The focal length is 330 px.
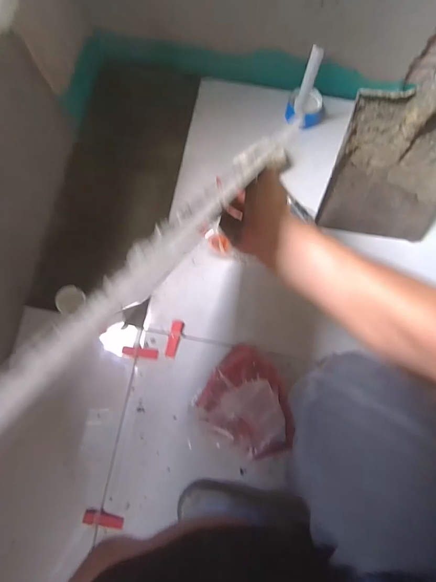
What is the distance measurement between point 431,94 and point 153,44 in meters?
0.526

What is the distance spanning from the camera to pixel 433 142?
0.573 m

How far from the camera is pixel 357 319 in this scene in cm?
32.9

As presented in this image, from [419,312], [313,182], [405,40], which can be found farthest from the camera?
[313,182]

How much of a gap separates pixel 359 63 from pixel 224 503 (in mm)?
865

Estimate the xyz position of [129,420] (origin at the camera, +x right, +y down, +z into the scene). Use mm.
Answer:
(-173, 254, 650)

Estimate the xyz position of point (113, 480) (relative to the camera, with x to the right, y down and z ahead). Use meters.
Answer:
(-0.197, 0.358, 0.629)

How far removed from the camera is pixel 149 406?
25.77 inches

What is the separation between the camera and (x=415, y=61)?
0.657 meters

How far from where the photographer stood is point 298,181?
813 mm

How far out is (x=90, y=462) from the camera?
0.643 meters

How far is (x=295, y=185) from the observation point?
32.17 inches

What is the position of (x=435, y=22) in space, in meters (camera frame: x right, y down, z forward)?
(0.379, -0.469, 0.580)

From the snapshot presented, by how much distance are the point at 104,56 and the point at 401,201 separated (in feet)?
2.119

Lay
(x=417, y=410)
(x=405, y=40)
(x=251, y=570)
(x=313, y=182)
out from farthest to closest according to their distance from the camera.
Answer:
(x=313, y=182) → (x=405, y=40) → (x=251, y=570) → (x=417, y=410)

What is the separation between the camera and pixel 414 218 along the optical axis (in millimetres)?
671

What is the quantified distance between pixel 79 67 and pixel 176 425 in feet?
2.322

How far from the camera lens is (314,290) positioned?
34.3 centimetres

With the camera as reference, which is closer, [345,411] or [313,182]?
[345,411]

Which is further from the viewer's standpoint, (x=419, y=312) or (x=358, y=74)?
(x=358, y=74)

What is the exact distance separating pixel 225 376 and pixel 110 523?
340mm

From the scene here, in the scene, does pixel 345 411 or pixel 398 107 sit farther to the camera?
pixel 398 107

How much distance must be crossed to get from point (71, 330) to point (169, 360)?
0.552 m
